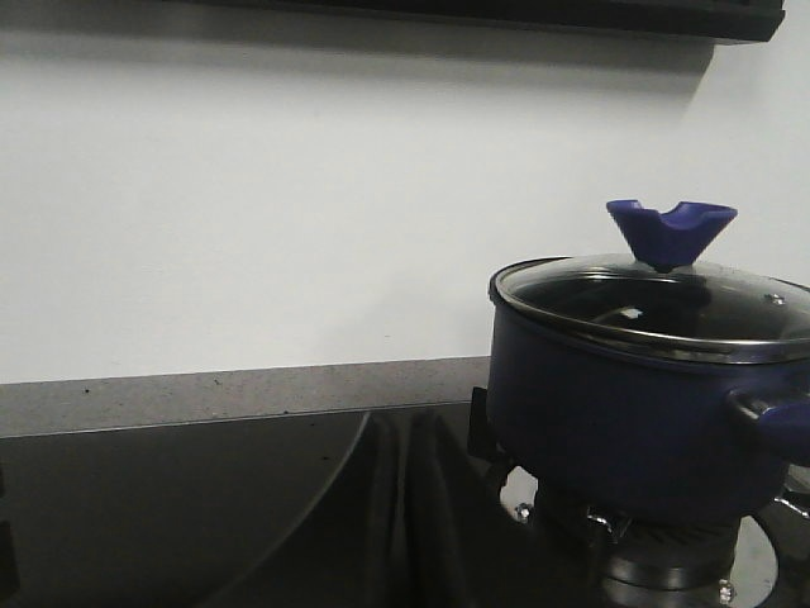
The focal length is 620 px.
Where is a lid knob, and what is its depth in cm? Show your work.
Pixel: (667, 241)
Edges: (670, 270), (672, 211)
Size in the image = √((672 − 670)² + (270 − 211)²) = 59 px
Real size ≈ 2.9 cm
Distance = focal length × real size ÷ size in the image = 620 × 2.9 ÷ 59 = 30.5 cm
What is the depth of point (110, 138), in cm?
48.3
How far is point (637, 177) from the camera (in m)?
0.602
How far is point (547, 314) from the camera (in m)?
0.287
